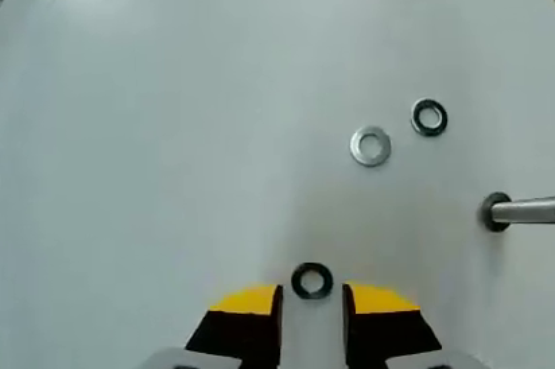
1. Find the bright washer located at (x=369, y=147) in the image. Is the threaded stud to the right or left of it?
Right.
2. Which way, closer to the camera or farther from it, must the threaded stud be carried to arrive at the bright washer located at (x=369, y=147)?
Farther.
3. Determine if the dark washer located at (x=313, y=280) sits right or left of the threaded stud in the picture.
Left.
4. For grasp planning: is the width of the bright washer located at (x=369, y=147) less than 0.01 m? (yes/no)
No.
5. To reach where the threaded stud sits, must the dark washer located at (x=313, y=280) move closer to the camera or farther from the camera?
Closer.
